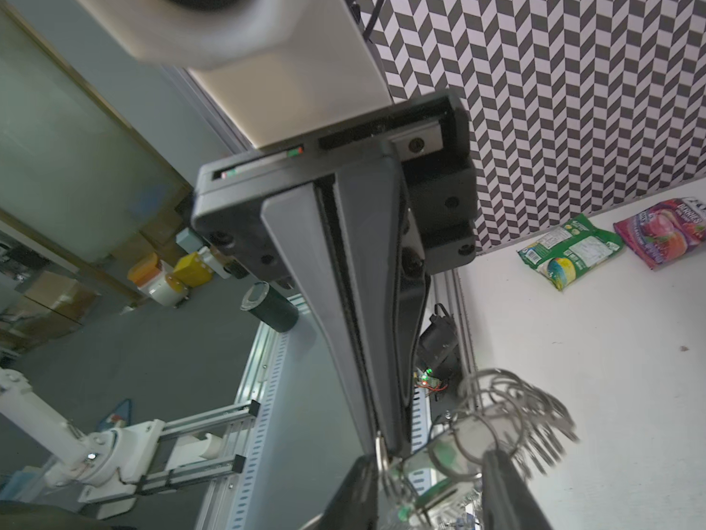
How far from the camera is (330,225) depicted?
0.108m

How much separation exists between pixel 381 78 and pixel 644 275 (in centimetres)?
63.3

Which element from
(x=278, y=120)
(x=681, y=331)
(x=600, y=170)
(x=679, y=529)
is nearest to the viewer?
(x=278, y=120)

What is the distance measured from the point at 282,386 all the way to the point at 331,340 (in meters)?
0.717

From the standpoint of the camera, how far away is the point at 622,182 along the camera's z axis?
1.903 ft

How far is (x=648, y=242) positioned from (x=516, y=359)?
1.044ft

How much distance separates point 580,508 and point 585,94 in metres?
0.596

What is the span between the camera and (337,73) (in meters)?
0.107

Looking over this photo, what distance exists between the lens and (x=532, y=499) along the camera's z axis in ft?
0.212

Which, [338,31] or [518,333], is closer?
[338,31]

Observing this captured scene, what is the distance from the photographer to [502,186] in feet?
2.001

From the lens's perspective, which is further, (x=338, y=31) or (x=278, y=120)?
(x=278, y=120)

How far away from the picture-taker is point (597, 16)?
426mm

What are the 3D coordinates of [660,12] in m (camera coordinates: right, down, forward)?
(0.452, -0.353, 0.410)

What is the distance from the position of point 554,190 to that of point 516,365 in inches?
13.89

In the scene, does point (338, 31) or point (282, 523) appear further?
point (282, 523)

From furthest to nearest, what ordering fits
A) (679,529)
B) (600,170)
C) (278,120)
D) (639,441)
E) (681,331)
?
1. (600,170)
2. (681,331)
3. (639,441)
4. (679,529)
5. (278,120)

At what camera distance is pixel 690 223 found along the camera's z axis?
18.39 inches

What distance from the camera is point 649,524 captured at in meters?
0.305

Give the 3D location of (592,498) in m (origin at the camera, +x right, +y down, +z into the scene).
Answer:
(0.312, 0.286, 0.349)

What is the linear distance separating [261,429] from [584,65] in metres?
0.883

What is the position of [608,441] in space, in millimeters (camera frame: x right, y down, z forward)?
(357, 231, 374)

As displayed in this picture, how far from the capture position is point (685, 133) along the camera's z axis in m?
0.506
